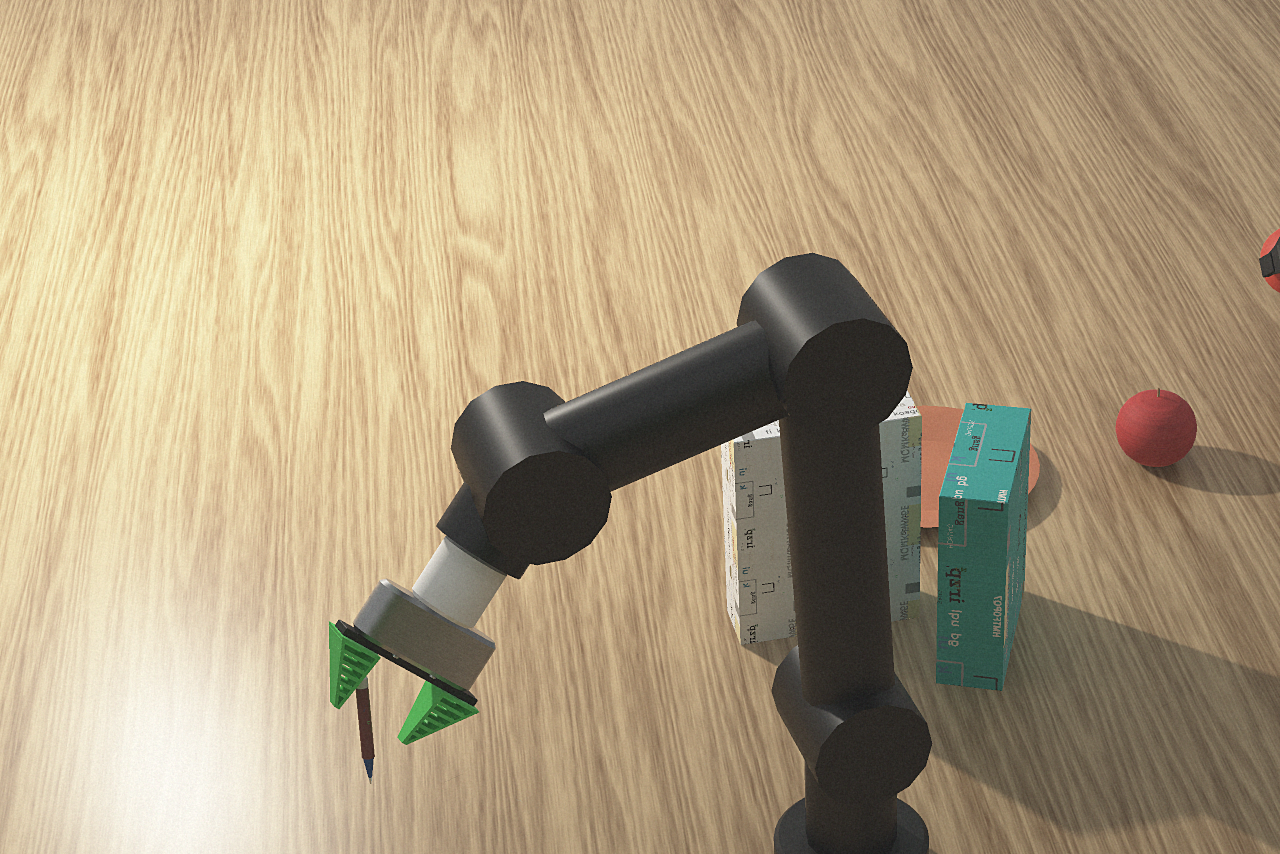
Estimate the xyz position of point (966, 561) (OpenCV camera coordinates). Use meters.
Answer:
(0.282, 0.116, 2.188)

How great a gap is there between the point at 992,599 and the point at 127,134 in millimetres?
1606

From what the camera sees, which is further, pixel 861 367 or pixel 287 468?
pixel 287 468

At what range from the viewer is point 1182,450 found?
99.07 inches

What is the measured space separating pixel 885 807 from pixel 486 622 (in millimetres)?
521

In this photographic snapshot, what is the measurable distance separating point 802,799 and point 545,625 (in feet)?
1.246

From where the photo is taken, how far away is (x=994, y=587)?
7.200 feet

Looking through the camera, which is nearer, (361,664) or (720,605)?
(361,664)

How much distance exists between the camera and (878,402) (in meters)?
1.776

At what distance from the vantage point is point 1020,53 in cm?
343.5

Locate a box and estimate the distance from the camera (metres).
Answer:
(982, 545), 2.175 metres

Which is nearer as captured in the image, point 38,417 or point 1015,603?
point 1015,603

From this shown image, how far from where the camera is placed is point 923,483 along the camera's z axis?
2.536m

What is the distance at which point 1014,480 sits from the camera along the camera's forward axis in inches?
85.82

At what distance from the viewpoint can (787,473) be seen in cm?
184.3

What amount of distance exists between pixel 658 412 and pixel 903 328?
3.481ft

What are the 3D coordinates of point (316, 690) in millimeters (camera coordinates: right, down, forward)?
(-294, 239, 2301)

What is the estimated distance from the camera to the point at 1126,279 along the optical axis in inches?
113.50
